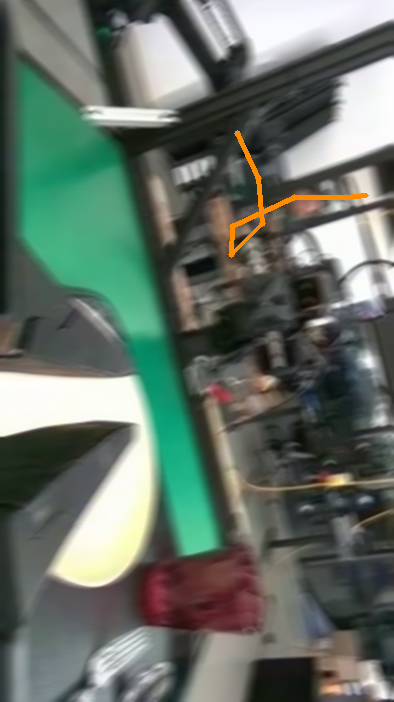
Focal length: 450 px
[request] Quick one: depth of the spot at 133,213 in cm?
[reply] 77.3 cm
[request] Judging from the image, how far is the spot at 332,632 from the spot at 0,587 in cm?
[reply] 582.6 cm
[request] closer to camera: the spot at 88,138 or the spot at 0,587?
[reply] the spot at 0,587
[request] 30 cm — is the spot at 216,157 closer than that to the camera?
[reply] no
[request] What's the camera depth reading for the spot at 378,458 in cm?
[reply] 454.3 cm
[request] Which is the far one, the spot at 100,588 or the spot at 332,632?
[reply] the spot at 332,632
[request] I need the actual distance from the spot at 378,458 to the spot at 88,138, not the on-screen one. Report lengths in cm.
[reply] 458.3 cm
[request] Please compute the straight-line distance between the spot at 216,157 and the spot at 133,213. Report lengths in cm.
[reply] 17.6 cm
